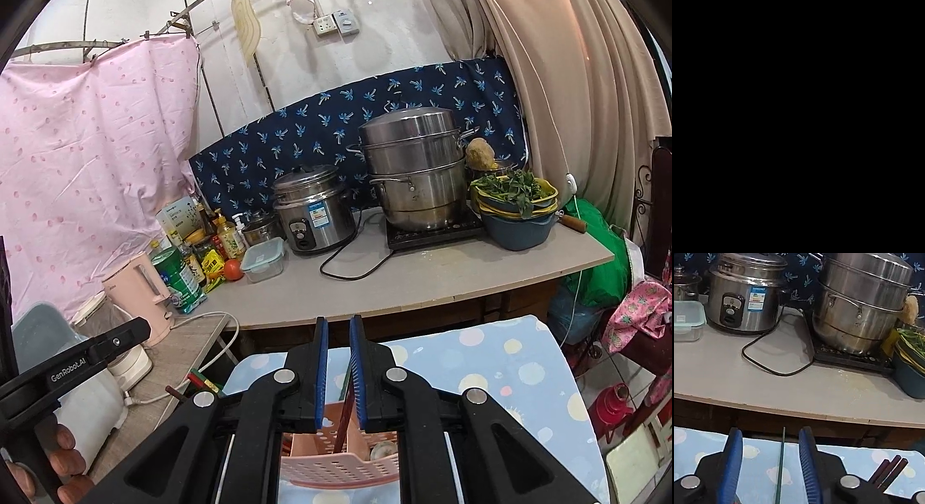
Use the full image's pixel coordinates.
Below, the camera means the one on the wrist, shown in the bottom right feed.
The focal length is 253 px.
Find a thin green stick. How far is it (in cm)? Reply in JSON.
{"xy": [780, 467], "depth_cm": 46.6}
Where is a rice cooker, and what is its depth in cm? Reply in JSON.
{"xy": [745, 294], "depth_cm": 72.4}
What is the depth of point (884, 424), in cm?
59.4
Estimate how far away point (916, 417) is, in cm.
62.6
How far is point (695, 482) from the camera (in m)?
0.075
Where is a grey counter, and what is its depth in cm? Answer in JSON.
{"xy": [729, 364], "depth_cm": 66.9}
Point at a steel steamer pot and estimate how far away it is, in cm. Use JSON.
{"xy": [859, 298], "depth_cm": 65.0}
